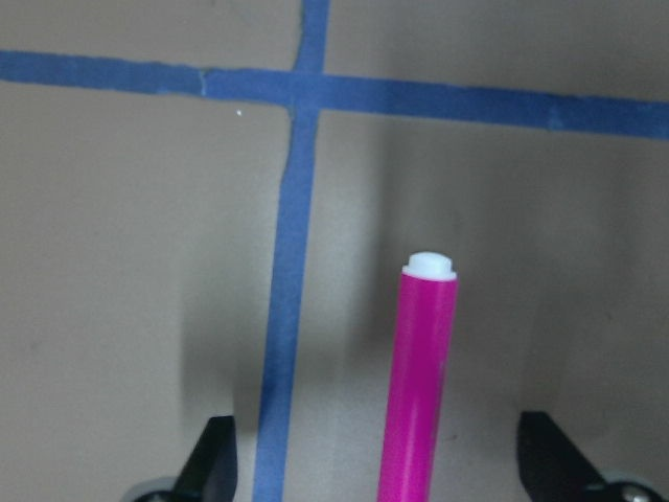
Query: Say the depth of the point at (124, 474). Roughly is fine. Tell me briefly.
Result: Depth: 16 centimeters.
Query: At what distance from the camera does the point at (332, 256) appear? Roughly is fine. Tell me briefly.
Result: The point at (332, 256) sits about 14 centimeters away.
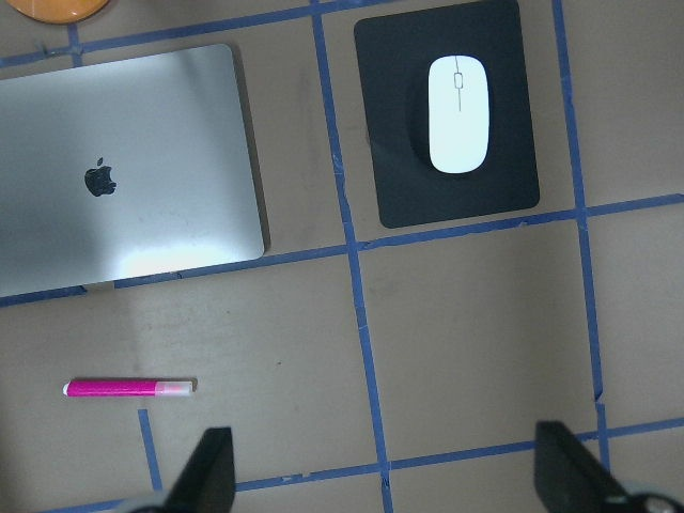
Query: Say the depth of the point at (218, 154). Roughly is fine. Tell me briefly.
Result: Depth: 49 centimeters.
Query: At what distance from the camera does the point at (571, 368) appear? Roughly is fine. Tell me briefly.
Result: The point at (571, 368) sits about 52 centimeters away.
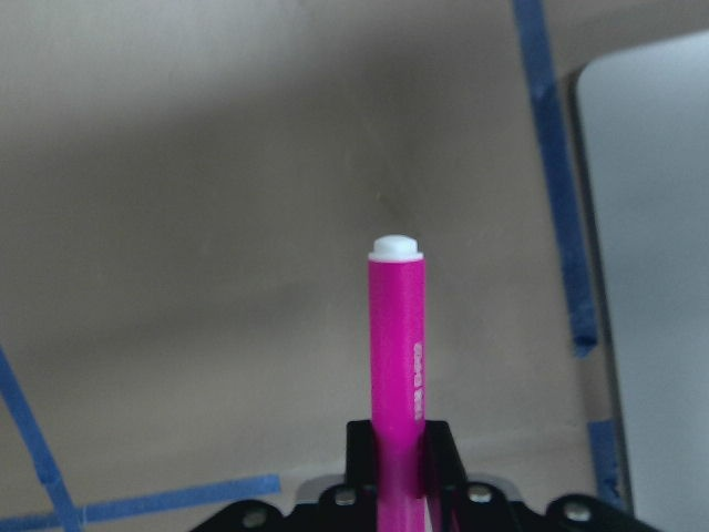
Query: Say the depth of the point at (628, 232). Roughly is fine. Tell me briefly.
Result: Depth: 19 centimeters.
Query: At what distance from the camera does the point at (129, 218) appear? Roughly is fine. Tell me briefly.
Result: The point at (129, 218) sits about 20 centimeters away.
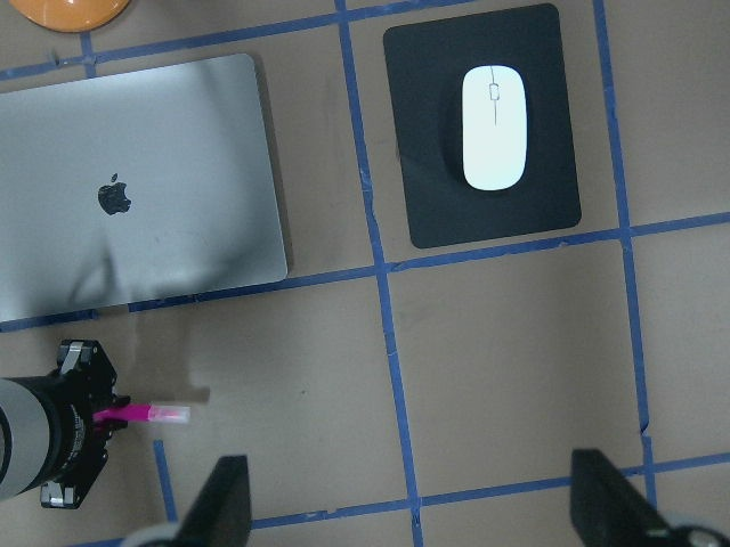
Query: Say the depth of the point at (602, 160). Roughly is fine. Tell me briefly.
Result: Depth: 50 centimeters.
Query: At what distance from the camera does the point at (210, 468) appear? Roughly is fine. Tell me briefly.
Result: The point at (210, 468) sits about 53 centimeters away.
